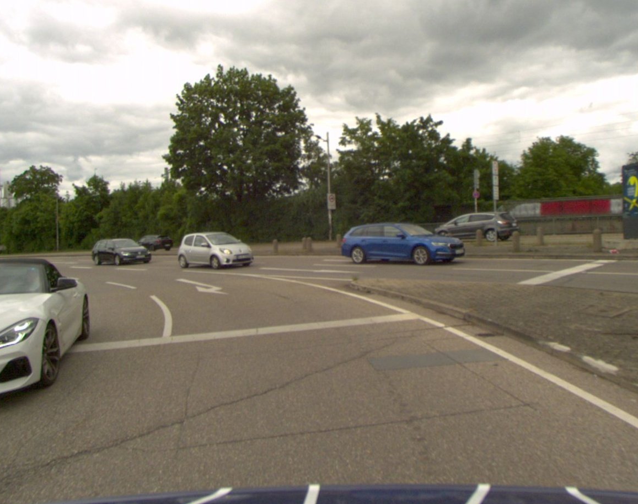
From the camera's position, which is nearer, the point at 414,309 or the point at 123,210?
the point at 414,309

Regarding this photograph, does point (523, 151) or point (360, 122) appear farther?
point (523, 151)

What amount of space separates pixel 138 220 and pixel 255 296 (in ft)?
154

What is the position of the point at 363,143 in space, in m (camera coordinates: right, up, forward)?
(3.10, 7.96, 36.39)

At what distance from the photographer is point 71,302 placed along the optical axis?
696 cm

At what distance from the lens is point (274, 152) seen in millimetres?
43444

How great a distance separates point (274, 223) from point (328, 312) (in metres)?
35.4

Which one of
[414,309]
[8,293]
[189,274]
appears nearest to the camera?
[8,293]

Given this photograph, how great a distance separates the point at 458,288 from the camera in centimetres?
1000

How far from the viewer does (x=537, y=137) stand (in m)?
58.1

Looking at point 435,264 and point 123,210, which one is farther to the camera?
point 123,210

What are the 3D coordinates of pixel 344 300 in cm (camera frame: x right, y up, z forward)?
(48, -96, 1013)

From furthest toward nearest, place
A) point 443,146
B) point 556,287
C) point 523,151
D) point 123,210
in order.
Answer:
point 123,210
point 523,151
point 443,146
point 556,287

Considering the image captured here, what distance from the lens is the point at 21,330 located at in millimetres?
4903

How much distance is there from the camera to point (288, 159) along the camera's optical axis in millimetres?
40950

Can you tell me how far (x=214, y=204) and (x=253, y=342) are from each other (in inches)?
1710

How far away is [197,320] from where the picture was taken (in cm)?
939

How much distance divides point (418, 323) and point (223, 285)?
8550 mm

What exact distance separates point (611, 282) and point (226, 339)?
8.17 meters

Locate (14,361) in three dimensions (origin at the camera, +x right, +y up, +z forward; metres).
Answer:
(-2.80, -0.99, 4.59)

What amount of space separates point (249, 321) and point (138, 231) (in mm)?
51209

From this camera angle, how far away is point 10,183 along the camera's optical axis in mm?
75283

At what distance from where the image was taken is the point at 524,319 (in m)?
7.10
